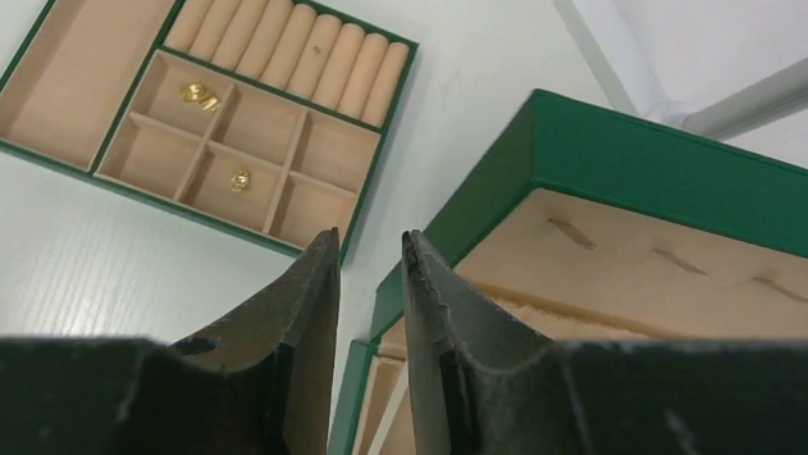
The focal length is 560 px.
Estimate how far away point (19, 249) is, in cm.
30.5
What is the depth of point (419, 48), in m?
0.383
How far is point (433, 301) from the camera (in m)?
0.093
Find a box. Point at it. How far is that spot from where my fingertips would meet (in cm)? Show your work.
Where the fingertips would meet: at (369, 240), depth: about 15.0 cm
Box: at (199, 91), depth: about 33.9 cm
Forward = object depth - fingertip depth = 33.9 - 15.0 = 18.9 cm
Right of the fingertips: about -10.6 cm
Down from the fingertips: about -6.9 cm
Straight-line distance = sqrt(forward^2 + right^2 + down^2) = sqrt(18.9^2 + (-10.6)^2 + (-6.9)^2) = 22.7 cm
